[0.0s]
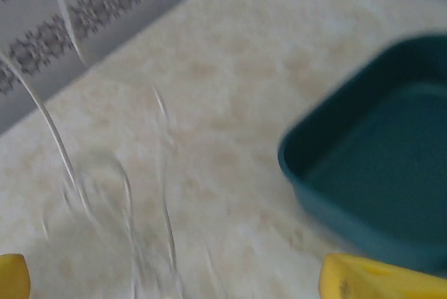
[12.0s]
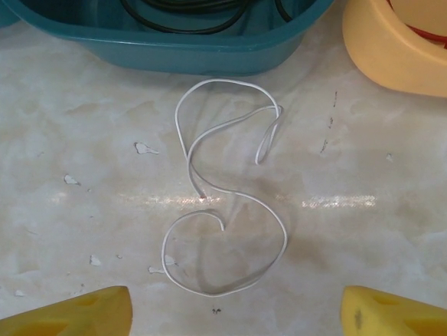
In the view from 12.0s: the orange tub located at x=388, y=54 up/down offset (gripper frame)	up: 68 mm
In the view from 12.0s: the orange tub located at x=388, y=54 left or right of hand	right
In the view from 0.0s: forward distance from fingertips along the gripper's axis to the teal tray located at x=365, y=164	231 mm
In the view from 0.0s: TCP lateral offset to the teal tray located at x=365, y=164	right: 194 mm
